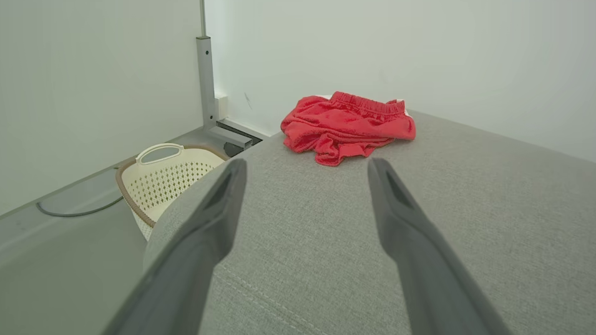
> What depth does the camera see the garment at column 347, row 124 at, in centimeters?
40.1 cm
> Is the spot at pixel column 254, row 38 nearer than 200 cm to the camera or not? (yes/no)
yes
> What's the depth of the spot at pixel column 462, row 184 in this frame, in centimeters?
35.0 cm
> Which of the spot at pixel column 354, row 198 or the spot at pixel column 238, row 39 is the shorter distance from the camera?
the spot at pixel column 354, row 198
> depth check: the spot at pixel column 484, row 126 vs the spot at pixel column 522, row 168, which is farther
the spot at pixel column 484, row 126
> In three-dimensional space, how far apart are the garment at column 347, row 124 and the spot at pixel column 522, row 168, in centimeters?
23.8 cm
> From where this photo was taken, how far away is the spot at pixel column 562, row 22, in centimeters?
53.1 cm
